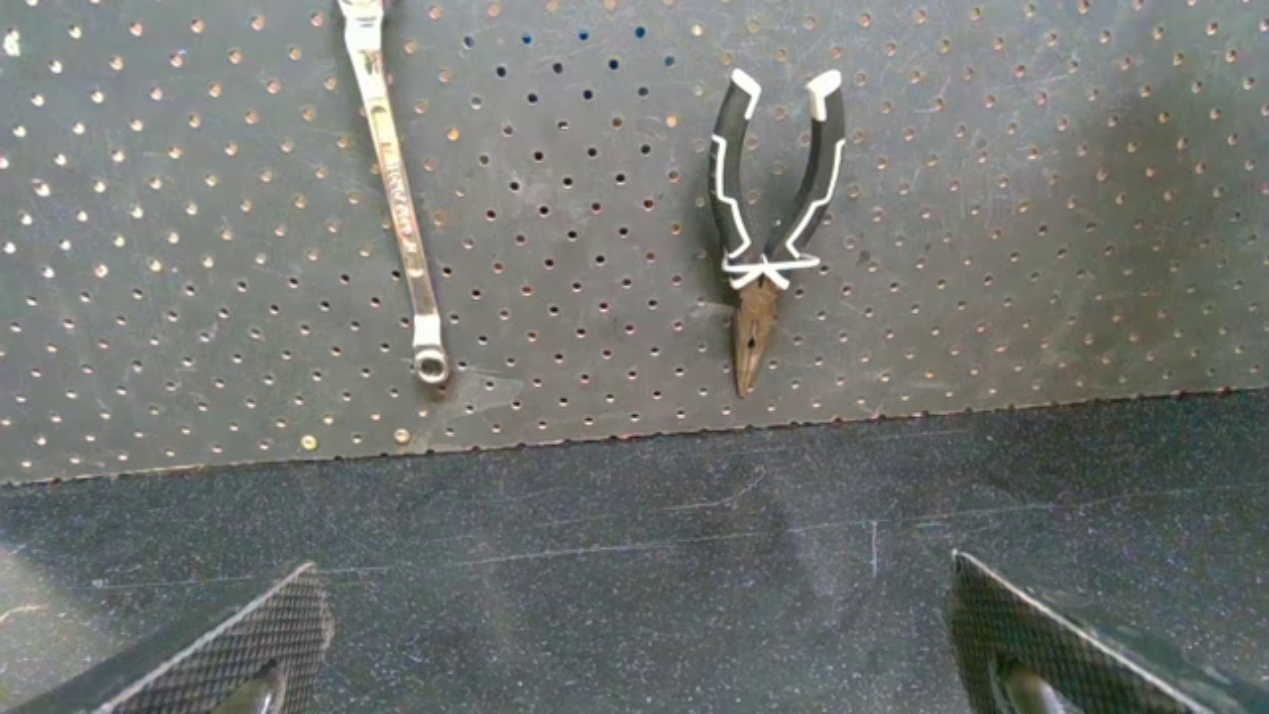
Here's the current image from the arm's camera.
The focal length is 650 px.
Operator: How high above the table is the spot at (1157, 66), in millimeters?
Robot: 179
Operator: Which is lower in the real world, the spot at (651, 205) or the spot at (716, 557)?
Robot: spot at (716, 557)
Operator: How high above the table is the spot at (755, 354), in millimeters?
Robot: 47
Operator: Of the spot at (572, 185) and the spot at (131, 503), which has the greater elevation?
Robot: spot at (572, 185)
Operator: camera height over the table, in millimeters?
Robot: 232
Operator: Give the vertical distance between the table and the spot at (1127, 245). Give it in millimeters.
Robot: 93
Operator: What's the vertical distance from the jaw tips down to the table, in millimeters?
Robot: 151
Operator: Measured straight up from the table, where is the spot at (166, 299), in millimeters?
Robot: 100
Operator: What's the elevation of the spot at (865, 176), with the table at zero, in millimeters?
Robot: 137
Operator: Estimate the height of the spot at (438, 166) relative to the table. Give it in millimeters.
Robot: 155
